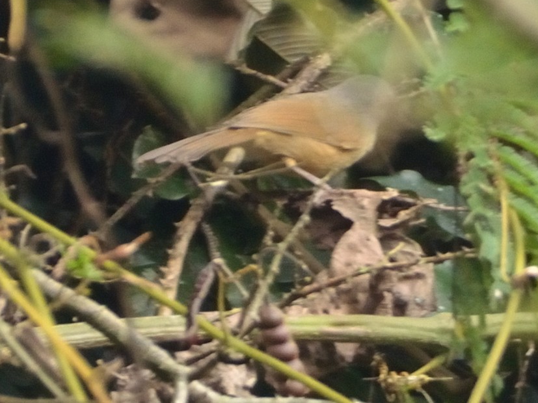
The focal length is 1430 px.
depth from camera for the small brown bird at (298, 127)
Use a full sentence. The camera is separated from the small brown bird at (298, 127) by 70.5 cm.
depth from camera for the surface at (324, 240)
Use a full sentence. The camera is separated from the surface at (324, 240) by 63.0 cm.
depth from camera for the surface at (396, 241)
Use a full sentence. The camera is separated from the surface at (396, 241) by 61.9 cm.
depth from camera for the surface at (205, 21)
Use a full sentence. The camera is separated from the surface at (205, 21) by 43.9 cm.
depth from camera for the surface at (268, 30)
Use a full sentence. The camera is separated from the surface at (268, 30) by 65.9 cm.
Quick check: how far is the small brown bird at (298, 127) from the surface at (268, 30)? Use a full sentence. The distance separating the small brown bird at (298, 127) and the surface at (268, 30) is roughly 6.5 cm.
